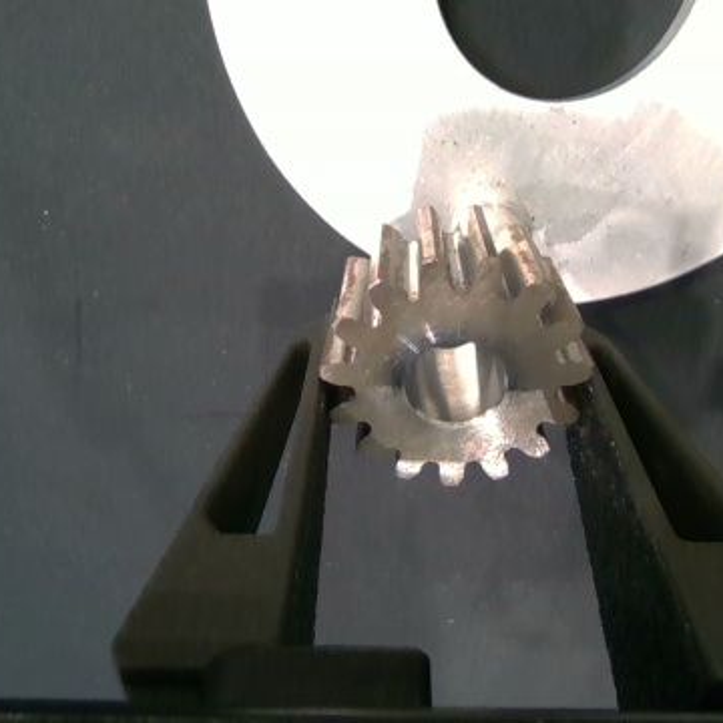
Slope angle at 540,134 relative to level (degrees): 5 deg
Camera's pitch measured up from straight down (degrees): 26 deg
